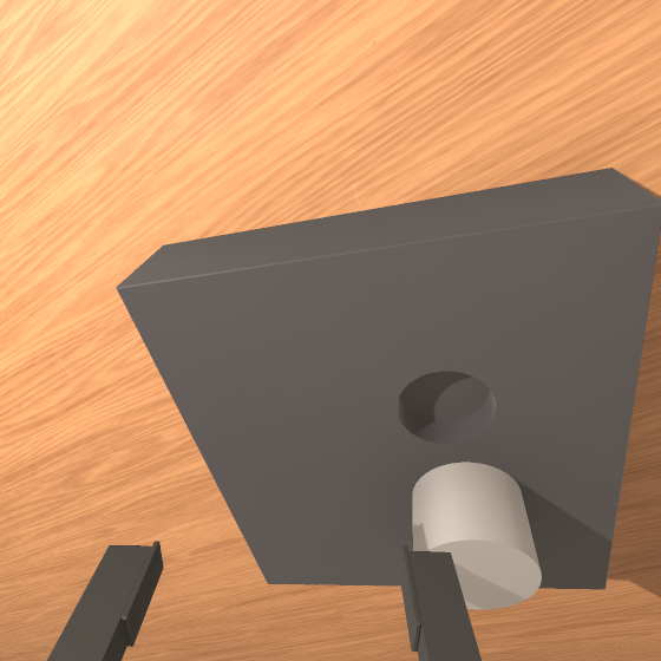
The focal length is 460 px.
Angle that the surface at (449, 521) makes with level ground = 90 deg
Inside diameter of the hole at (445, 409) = 37 millimetres
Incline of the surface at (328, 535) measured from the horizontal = 0 deg
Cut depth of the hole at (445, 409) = 13 millimetres
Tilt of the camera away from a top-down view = 34 deg
